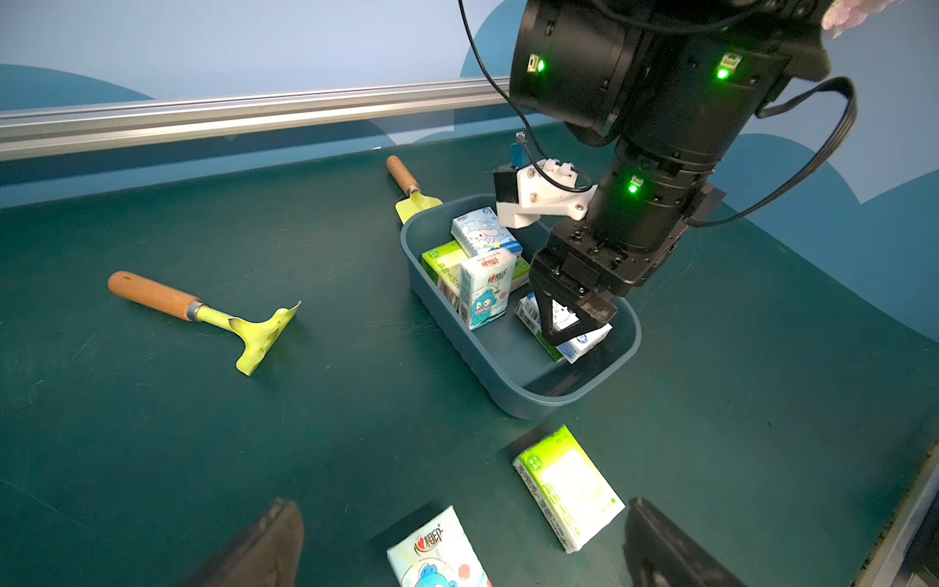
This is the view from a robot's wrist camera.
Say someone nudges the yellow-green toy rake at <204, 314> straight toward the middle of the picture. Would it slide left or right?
right
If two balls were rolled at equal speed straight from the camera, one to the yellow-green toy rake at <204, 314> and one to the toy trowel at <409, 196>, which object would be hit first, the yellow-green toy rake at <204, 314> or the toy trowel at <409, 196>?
the yellow-green toy rake
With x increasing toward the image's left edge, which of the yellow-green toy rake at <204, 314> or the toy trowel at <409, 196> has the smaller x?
the toy trowel
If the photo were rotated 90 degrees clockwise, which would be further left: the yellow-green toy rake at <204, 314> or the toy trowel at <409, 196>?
the yellow-green toy rake
